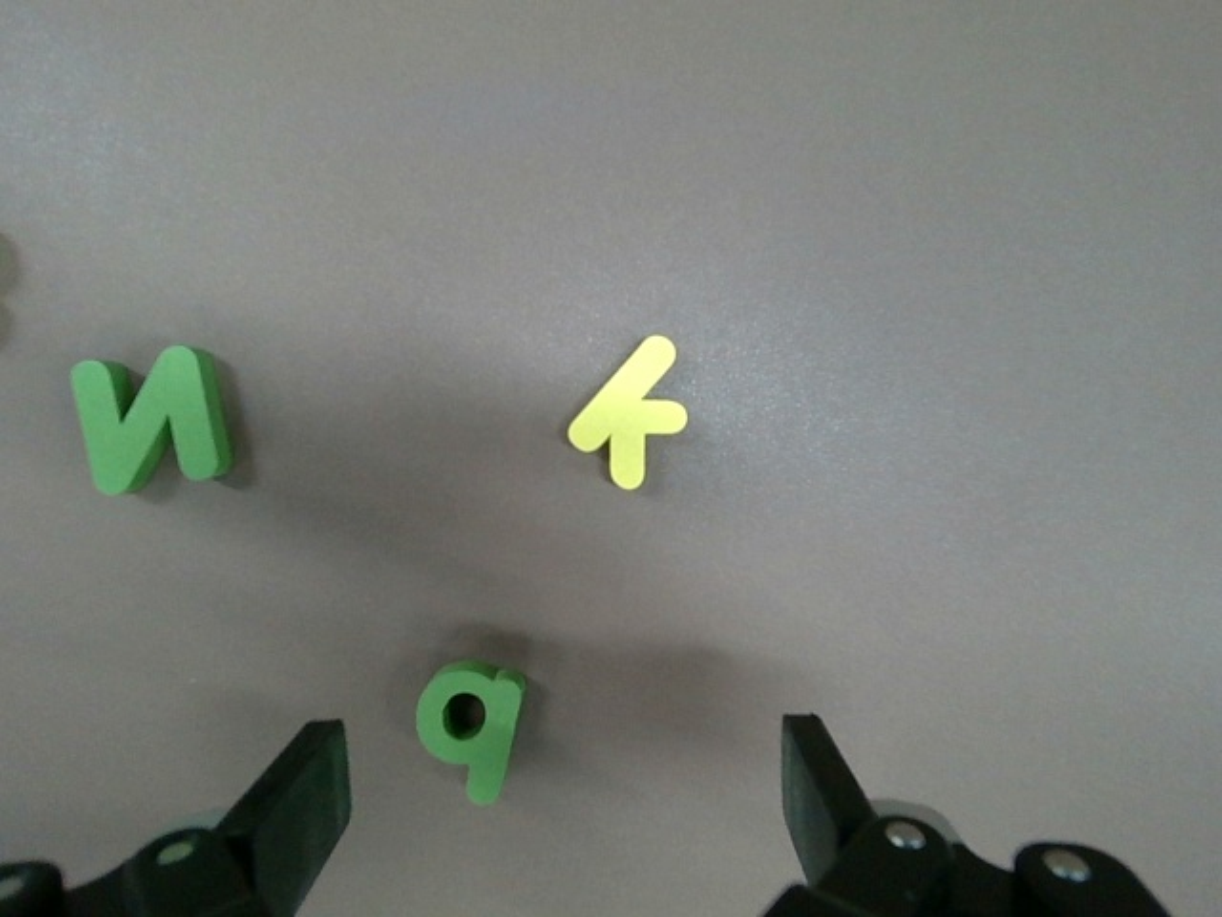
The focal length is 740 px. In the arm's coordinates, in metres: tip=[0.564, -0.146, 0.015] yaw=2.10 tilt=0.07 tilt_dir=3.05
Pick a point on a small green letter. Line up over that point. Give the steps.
Small green letter: at (468, 707)
Spot straight below the gripper: (567, 695)
Offset right in the image: about -0.025 m
Offset up in the image: about -0.003 m
Image right, in the arm's axes = (cos(yaw), sin(yaw)) = (cos(2.10), sin(2.10)) = (-0.505, 0.863)
Image up, in the arm's axes = (-sin(yaw), cos(yaw)) = (-0.863, -0.505)
Move = offset right * image right + offset up * image up = -0.025 * (-0.505, 0.863) + (-0.003) * (-0.863, -0.505) = (0.015, -0.020) m
Target = tip + move = (0.564, -0.146) + (0.015, -0.020) = (0.579, -0.166) m
Length of the move = sqrt(0.015^2 + (-0.020)^2) = 0.025 m
Lined up before the move (within 0.02 m)? 0.025 >= 0.02, so no
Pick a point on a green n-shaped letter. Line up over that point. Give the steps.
Green n-shaped letter: at (128, 428)
Spot straight below the gripper: (567, 695)
Offset right in the image: about -0.100 m
Offset up in the image: about 0.069 m
Image right, in the arm's axes = (cos(yaw), sin(yaw)) = (cos(2.10), sin(2.10)) = (-0.505, 0.863)
Image up, in the arm's axes = (-sin(yaw), cos(yaw)) = (-0.863, -0.505)
Move = offset right * image right + offset up * image up = -0.100 * (-0.505, 0.863) + 0.069 * (-0.863, -0.505) = (-0.009, -0.121) m
Target = tip + move = (0.564, -0.146) + (-0.009, -0.121) = (0.555, -0.267) m
Length of the move = sqrt((-0.009)^2 + (-0.121)^2) = 0.121 m
Lined up before the move (within 0.02 m)? 0.121 >= 0.02, so no
